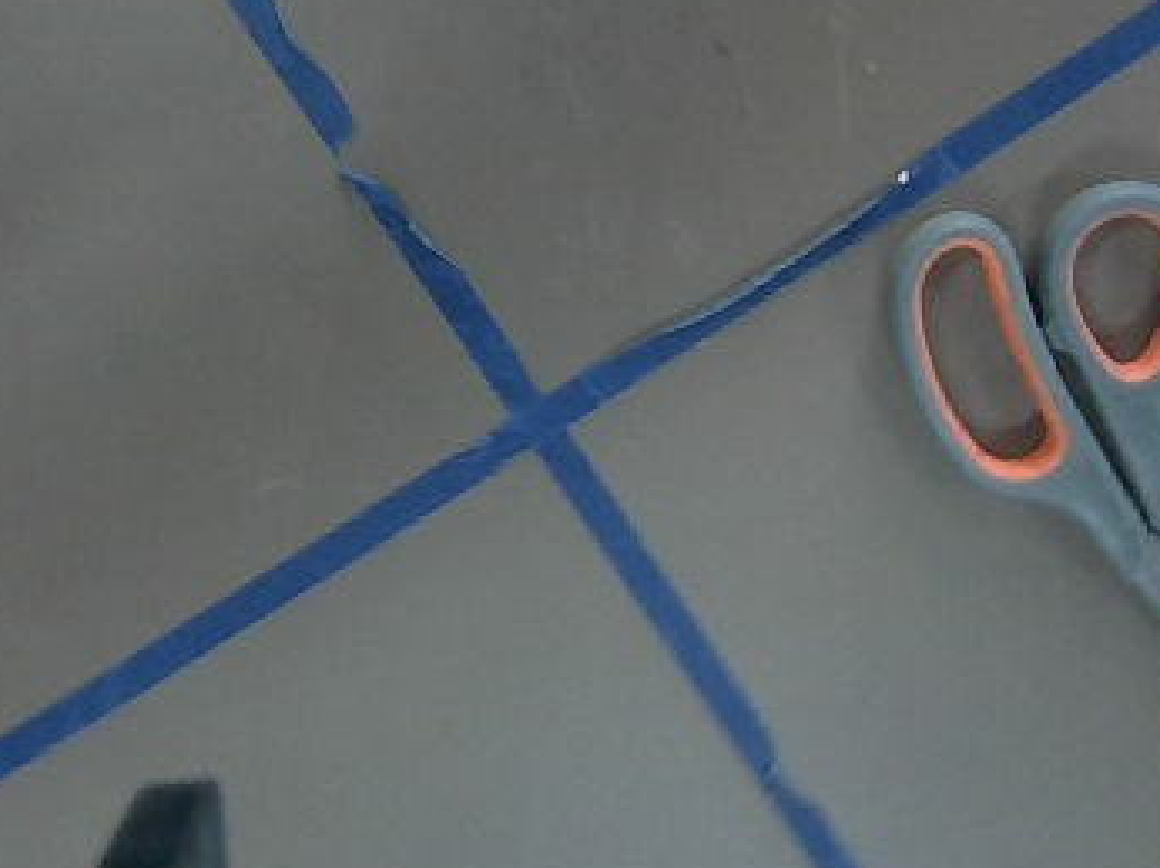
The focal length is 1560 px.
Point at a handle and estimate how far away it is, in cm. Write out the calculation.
Pixel: (1138, 397)
Endpoints: (1123, 473), (1128, 181)
Apparent size = sqrt((1128 - 1123)^2 + (473 - 181)^2) = 292 px
Physical size: about 7.2 cm
Distance from the camera = focal length * physical size / apparent size = 1560 * 7.2 / 292 = 38.5 cm
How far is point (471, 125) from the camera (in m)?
0.372
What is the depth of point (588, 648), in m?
0.394
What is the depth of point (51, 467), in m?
0.384
